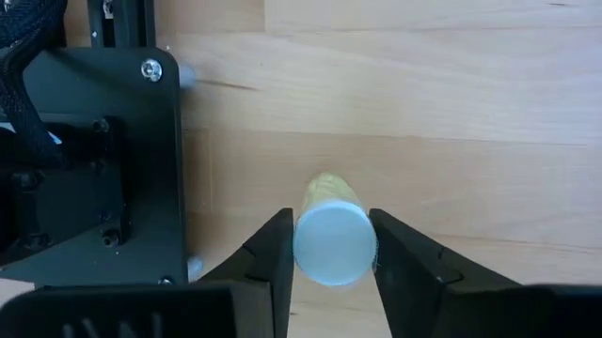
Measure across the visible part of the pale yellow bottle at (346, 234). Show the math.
Physical size ≈ 2.5 cm
Edges: (297, 220), (376, 243)
Apparent size = √((376 - 297)² + (243 - 220)²) = 82 px
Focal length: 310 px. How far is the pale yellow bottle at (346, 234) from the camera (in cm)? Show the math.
Distance from the camera = focal length · physical size / apparent size = 310 · 2.5 / 82 = 9.5 cm
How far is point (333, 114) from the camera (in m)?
0.152
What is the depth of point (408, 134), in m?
0.146
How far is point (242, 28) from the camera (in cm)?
15.3
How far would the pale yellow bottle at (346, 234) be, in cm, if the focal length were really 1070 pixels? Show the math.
Distance from the camera = focal length · physical size / apparent size = 1070 · 2.5 / 82 = 32.6 cm
